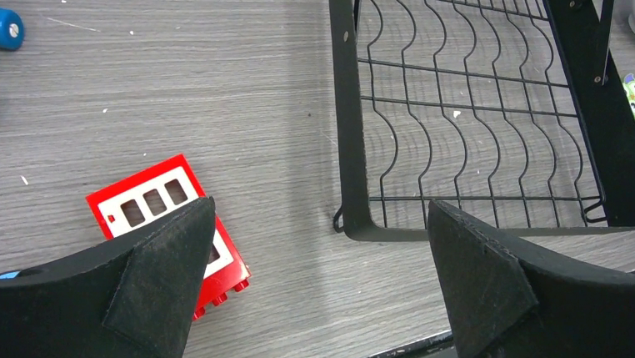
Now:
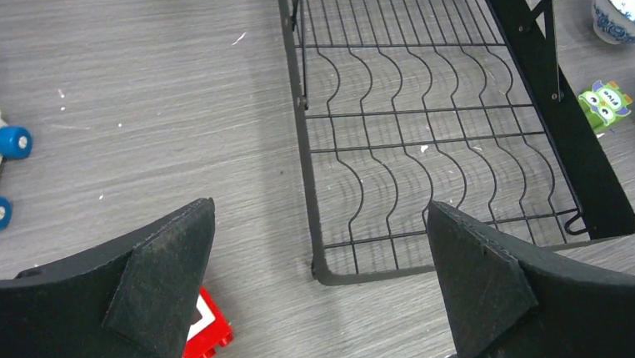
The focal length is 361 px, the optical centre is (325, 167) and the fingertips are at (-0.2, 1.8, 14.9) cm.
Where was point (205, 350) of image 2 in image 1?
[218, 293]
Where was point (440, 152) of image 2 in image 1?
[476, 119]
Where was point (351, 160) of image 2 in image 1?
[384, 113]
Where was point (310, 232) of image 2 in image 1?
[340, 182]
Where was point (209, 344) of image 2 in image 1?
[223, 287]
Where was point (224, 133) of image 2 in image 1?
[250, 63]
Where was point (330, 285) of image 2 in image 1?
[355, 240]
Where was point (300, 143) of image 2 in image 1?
[339, 88]
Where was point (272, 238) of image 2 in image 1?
[293, 183]
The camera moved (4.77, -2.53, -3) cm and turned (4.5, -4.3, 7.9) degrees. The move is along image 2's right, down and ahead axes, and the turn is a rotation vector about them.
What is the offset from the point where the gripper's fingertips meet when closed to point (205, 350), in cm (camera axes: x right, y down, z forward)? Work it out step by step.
In image 1: (218, 293)
Lens distortion: small
Corrected for the turn = (218, 293) rotated by (-4.5, 4.3, -7.9) degrees = (264, 335)
Parallax in x = 264 - 205 = 59 px
Pixels from centre = 264 - 325 = -61 px
Depth = (focal length * move right - pixels from centre * move ahead) / parallax = (361 * 4.77 - (-61) * (-3)) / 59 = (1721.97 - 183) / 59 = 1538.97 / 59 = 26.1 cm
Right of the camera = (x - centre x) * depth / focal length = (205 - 325) * 26.1 / 361 = -8.7 cm
Down from the camera = (y - centre y) * depth / focal length = (350 - 167) * 26.1 / 361 = 13.2 cm
From the fingertips = (right, down, depth) - fingertips = (-8.7, 13.2, 26.1) - (-0.2, 1.8, 14.9) = (-8.5, 11.4, 11.2) cm
Would closing now pinch that exact spot? no
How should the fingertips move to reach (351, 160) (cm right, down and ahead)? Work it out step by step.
In image 1: (384, 113)
Lens distortion: small
Corrected for the turn = (384, 113) rotated by (-4.5, 4.3, -7.9) degrees = (405, 132)
Parallax in x = 405 - 351 = 54 px
Pixels from centre = 405 - 325 = 80 px
Depth = (focal length * move right - pixels from centre * move ahead) / parallax = (361 * 4.77 - 80 * (-3)) / 54 = (1721.97 - (-240)) / 54 = 1961.97 / 54 = 36.3 cm
Right of the camera = (x - centre x) * depth / focal length = (351 - 325) * 36.3 / 361 = 2.6 cm
Down from the camera = (y - centre y) * depth / focal length = (160 - 167) * 36.3 / 361 = -0.7 cm
From the fingertips = (right, down, depth) - fingertips = (2.6, -0.7, 36.3) - (-0.2, 1.8, 14.9) = (2.8, -2.5, 21.4) cm
Would closing now pinch that exact spot? no
